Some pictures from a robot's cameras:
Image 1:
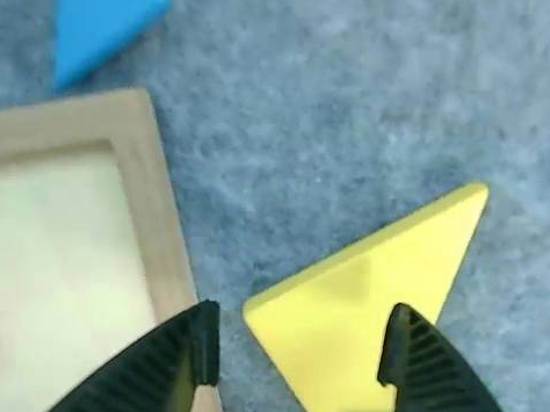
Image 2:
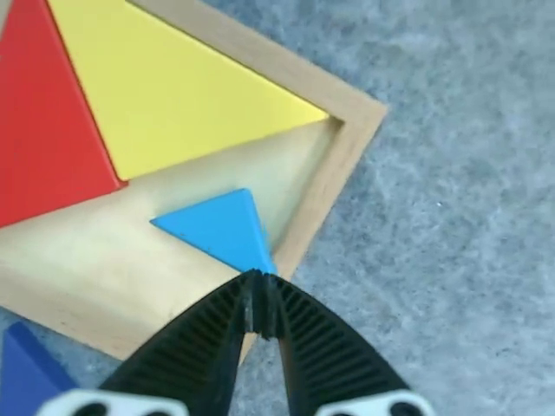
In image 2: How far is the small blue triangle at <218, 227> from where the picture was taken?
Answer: 0.128 metres
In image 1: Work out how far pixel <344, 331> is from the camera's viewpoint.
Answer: 0.137 metres
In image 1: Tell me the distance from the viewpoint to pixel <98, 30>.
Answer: 0.115 metres
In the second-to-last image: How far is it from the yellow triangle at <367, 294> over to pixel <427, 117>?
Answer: 0.046 metres
